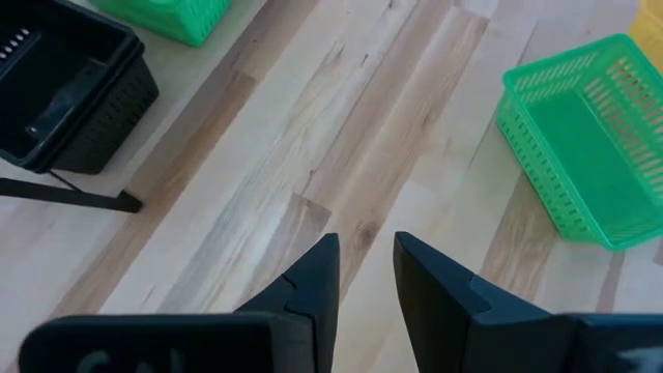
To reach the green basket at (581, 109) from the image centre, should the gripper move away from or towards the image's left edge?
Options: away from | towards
away from
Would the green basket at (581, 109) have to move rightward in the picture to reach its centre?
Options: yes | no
no
